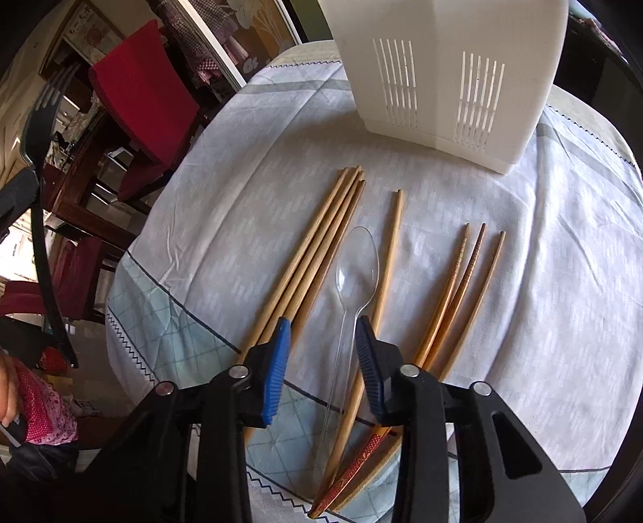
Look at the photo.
The camera's distance to the spot at column 443, row 74 comes out to 0.098 m.
The spot at column 381, row 279 has a depth from the camera of 0.161 m.
The distance between the lens and the spot at column 281, row 414 is 0.153 m.
